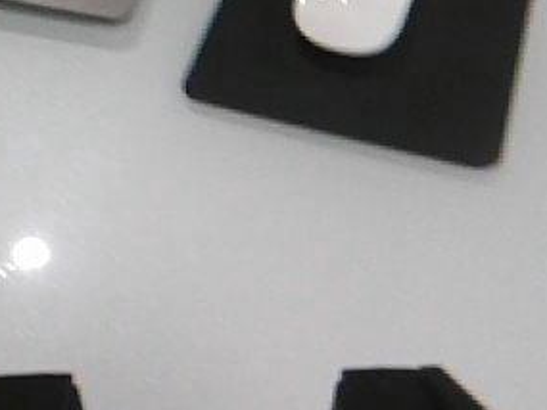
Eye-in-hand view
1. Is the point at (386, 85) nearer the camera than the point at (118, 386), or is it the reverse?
point at (118, 386)
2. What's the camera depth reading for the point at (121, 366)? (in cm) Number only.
39.5
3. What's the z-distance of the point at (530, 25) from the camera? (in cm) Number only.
53.1
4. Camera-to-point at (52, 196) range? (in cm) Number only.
43.7
